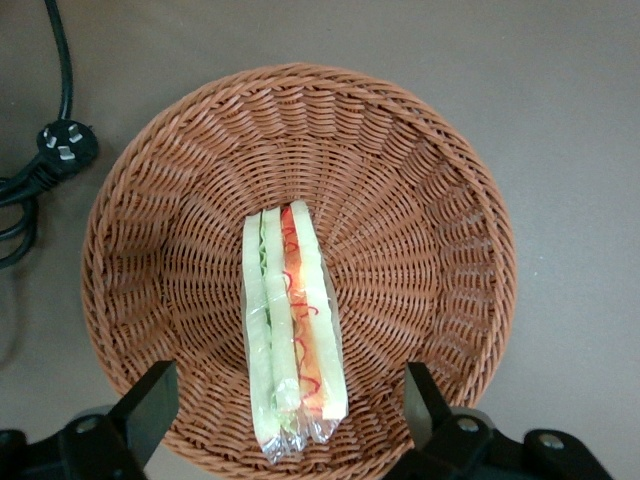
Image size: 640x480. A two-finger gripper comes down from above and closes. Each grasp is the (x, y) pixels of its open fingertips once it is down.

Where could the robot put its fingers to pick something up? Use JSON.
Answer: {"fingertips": [[220, 354], [367, 408]]}

